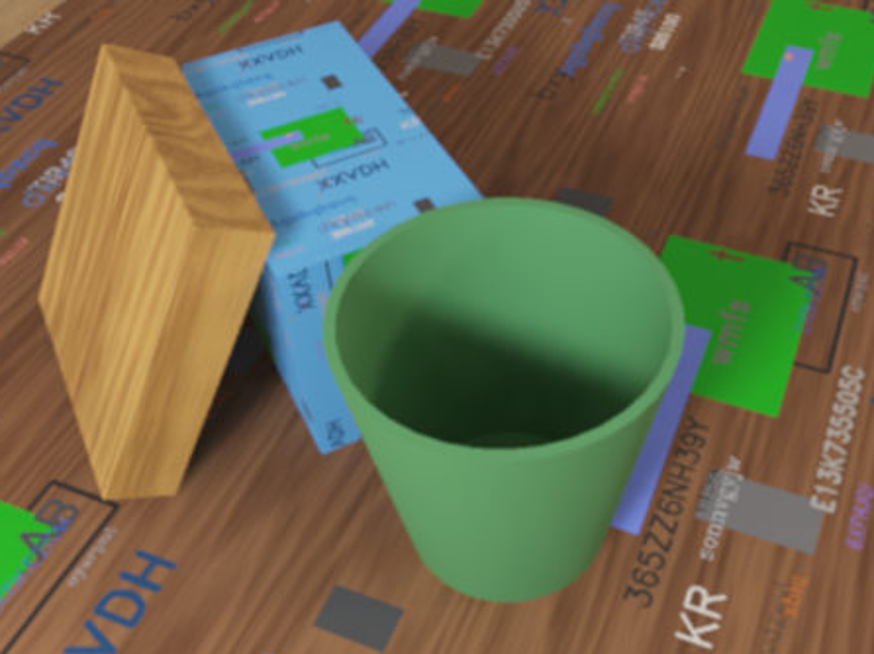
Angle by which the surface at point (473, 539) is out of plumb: 8°
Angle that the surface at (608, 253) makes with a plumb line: 9°
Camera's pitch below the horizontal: 47°
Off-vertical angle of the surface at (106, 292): 30°
